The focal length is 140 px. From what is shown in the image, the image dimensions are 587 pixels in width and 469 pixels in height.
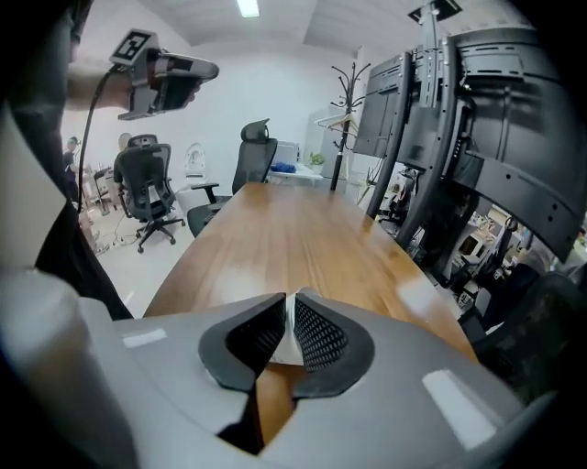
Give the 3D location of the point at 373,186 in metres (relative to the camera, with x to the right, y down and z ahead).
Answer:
(1.161, -0.633, 1.782)

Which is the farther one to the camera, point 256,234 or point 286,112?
point 286,112

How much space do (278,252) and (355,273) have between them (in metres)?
0.174

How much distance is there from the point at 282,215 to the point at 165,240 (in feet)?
5.688

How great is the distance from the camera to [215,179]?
207.0 centimetres

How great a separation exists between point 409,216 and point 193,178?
255.6 centimetres

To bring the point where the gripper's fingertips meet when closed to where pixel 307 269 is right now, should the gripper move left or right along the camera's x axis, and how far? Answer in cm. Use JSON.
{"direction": "right", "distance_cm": 3.6}

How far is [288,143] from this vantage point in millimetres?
1128

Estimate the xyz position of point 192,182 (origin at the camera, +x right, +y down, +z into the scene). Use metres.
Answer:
(-1.539, -0.723, 1.767)

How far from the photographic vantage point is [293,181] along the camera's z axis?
50.11 inches

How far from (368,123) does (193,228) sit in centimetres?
141.6

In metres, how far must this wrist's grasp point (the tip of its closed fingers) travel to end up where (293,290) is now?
0.129

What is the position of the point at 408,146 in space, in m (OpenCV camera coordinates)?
(0.493, -0.361, 0.433)

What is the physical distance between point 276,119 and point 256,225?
2.213 meters

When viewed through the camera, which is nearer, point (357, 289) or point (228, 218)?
point (357, 289)

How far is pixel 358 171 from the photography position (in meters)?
2.165

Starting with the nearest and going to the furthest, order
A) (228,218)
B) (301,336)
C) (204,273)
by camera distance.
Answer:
(301,336)
(204,273)
(228,218)

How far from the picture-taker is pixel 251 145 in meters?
1.006

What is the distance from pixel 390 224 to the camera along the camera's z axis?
2546 mm

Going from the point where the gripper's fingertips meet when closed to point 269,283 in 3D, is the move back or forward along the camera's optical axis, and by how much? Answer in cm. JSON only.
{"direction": "forward", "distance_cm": 12.4}

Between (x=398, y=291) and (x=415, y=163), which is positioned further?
(x=415, y=163)

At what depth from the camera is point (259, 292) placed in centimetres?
21.2

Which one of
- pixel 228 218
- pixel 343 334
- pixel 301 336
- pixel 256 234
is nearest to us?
pixel 343 334

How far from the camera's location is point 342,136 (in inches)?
36.60

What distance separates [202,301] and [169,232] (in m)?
1.739

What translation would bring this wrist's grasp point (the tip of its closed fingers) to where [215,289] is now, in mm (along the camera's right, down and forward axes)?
(-123, 45, 95)

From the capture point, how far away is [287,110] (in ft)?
5.713
